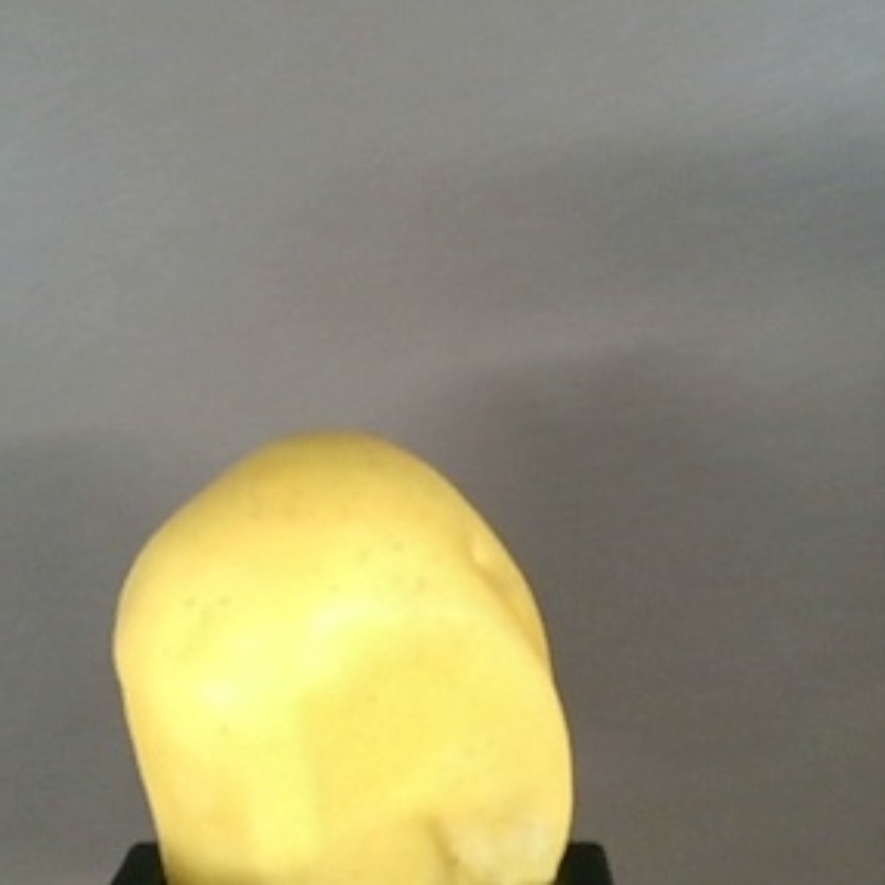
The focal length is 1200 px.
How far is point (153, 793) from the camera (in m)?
0.139
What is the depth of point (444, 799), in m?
0.132
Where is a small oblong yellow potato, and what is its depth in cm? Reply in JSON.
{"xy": [332, 660], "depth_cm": 12.6}
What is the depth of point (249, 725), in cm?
12.5
